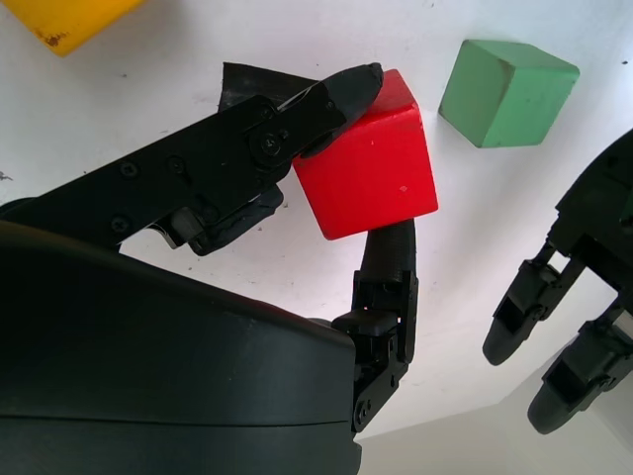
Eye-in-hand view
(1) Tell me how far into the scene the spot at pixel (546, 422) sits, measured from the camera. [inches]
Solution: That's 8.9 in.
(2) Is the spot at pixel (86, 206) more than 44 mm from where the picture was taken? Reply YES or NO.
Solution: YES.
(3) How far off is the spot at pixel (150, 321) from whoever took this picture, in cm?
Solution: I'd estimate 5.6 cm.
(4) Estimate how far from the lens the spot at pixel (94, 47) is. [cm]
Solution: Approximately 16.6 cm.
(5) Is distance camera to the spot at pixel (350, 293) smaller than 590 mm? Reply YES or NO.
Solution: YES.
